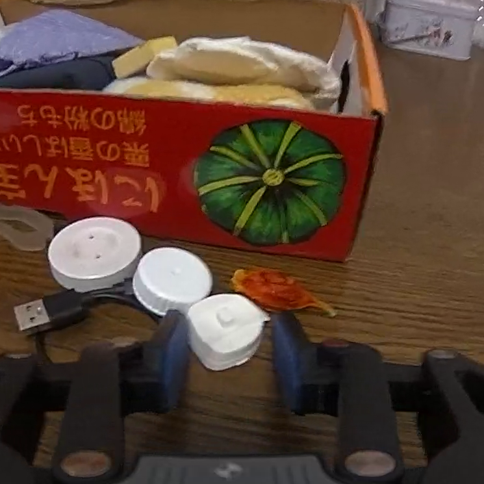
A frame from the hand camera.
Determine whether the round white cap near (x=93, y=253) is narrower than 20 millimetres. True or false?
false

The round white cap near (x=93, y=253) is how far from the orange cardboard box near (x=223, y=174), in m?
0.063 metres

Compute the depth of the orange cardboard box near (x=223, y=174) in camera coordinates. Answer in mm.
188 millimetres

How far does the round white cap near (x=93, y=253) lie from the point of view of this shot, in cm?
19.5 centimetres

